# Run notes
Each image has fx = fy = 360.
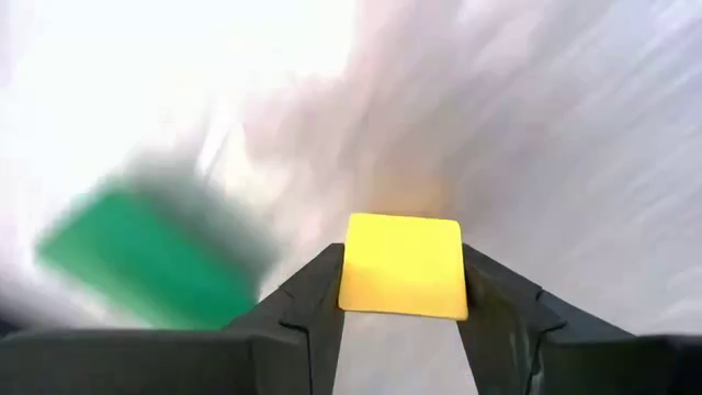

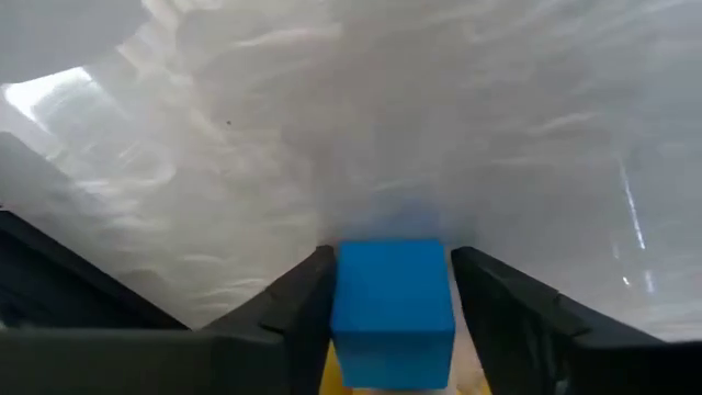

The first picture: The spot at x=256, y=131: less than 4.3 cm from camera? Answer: No.
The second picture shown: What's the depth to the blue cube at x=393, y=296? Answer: Maybe 8.7 cm.
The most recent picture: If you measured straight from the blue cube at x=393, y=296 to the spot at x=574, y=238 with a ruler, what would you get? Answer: 5.4 cm
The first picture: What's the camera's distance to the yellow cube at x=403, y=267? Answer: The yellow cube at x=403, y=267 sits about 8.8 cm away.
